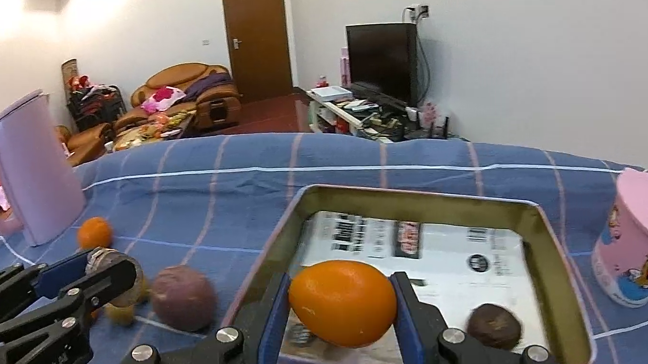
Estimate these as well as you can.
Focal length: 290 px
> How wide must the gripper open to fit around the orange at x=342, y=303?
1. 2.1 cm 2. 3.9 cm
2
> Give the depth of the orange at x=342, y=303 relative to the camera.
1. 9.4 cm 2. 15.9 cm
1
